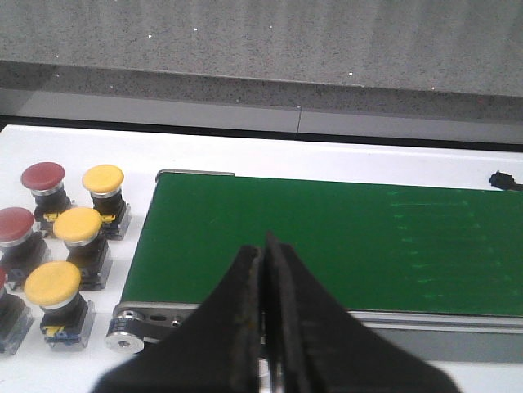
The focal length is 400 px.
(1) What's the sideways correction so the jaws line up with the green belt at (327, 237)?
(A) left: 2.4 inches
(B) right: 2.4 inches
Solution: B
(2) How far does the hand need to go straight ahead to be even with the green belt at (327, 237)?
(A) 4.8 inches
(B) 8.8 inches
Solution: B
